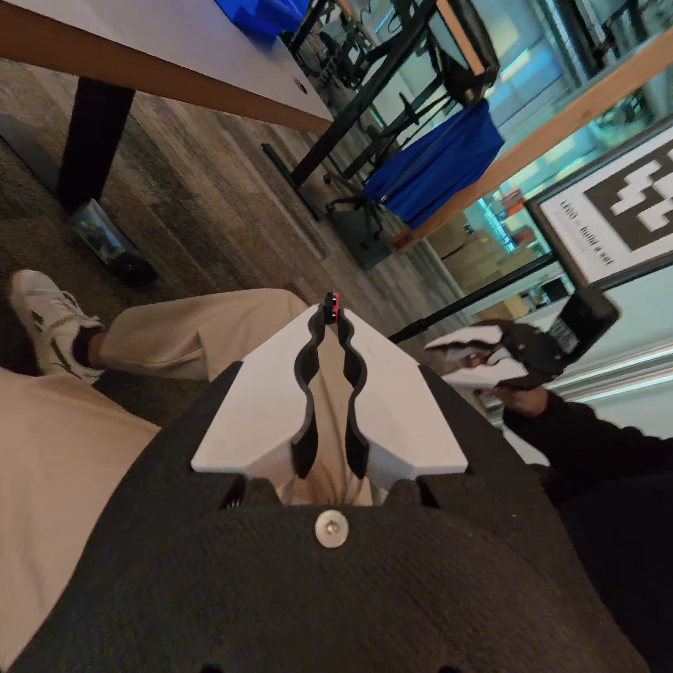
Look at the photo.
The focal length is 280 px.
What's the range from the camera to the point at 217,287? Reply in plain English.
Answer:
Along the camera's viewing axis, the point at 217,287 is 41.7 inches out.
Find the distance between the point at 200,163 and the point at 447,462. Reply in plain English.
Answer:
The real-world distance between the point at 200,163 and the point at 447,462 is approximately 63.3 inches.
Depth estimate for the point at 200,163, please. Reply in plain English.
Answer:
The distance between the lens and the point at 200,163 is 50.8 inches.
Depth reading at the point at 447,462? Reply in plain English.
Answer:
The z-distance from the camera to the point at 447,462 is 2.6 inches.
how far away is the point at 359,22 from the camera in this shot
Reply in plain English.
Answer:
In this image, the depth of the point at 359,22 is roughly 132.0 inches.
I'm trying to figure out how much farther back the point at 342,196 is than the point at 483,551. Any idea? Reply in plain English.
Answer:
The depth gap between the point at 483,551 and the farther point at 342,196 is 93.6 inches.
